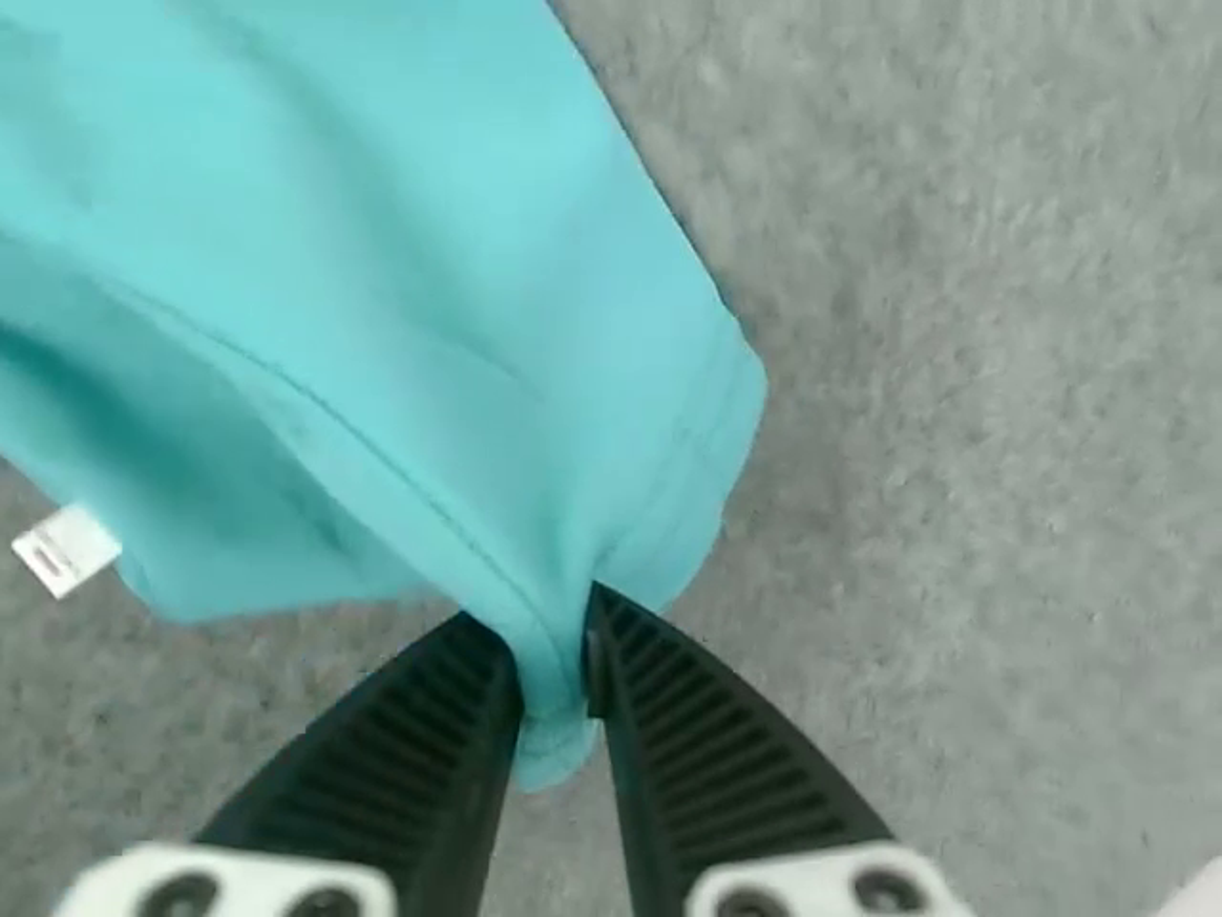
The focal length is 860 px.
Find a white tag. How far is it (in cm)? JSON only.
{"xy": [63, 549], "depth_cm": 19.2}
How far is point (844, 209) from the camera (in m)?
0.245
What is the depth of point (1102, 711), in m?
0.362
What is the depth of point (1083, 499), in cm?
31.9
